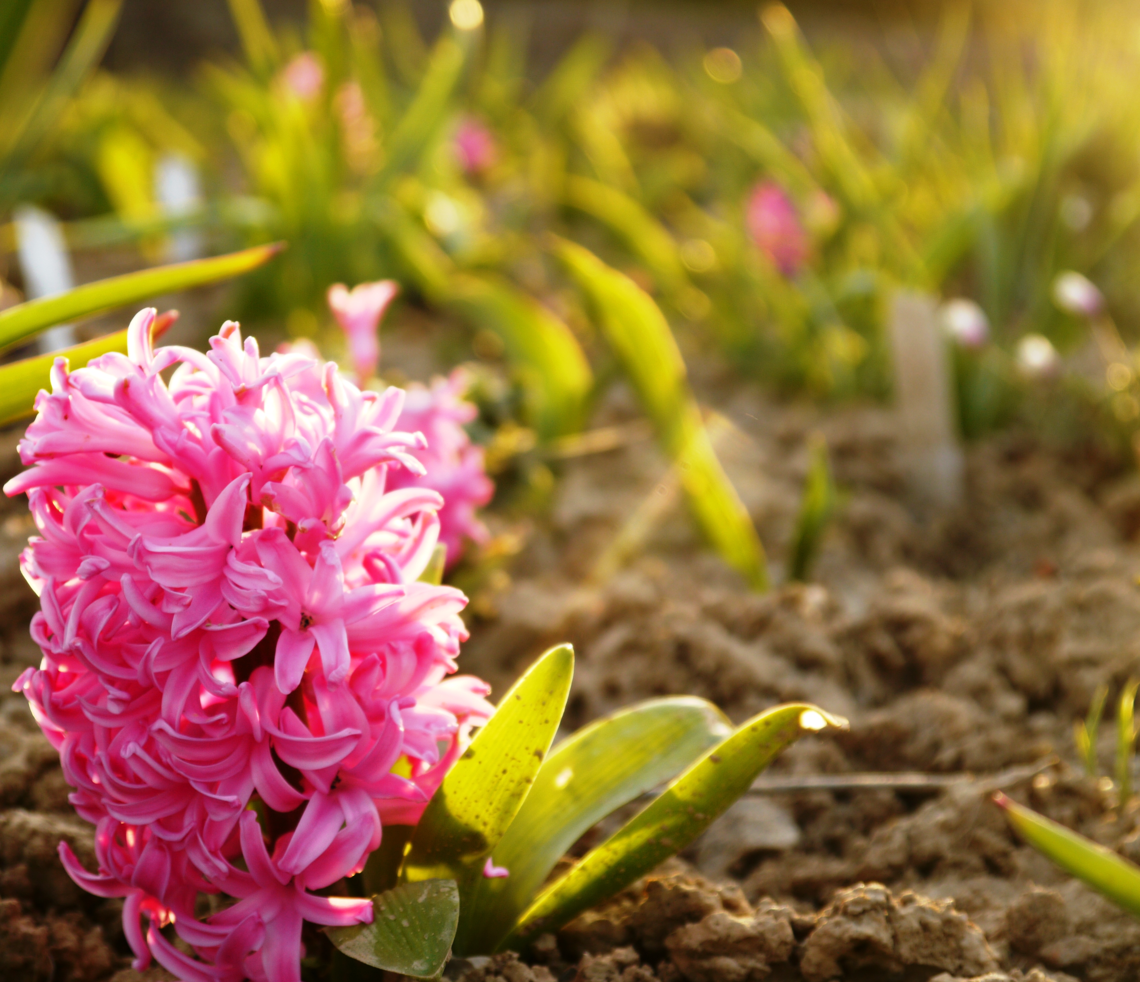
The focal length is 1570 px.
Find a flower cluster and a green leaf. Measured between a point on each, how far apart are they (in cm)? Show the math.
Flower cluster: at (424, 419), depth ≈ 42.2 cm
Green leaf: at (667, 406), depth ≈ 51.3 cm
Difference across the image ≈ 7.1 cm
Depth difference = 51.3 − 42.2 = 9.1 cm
Distance = √(difference across the image² + depth difference²) = √(7.1² + 9.1²) = 11.5 cm
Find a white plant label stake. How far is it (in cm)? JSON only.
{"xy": [925, 402], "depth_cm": 55.1}
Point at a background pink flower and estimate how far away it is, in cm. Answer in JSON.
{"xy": [363, 320], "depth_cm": 39.2}
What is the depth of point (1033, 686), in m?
0.428
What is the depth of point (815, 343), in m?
0.634
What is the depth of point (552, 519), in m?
0.543
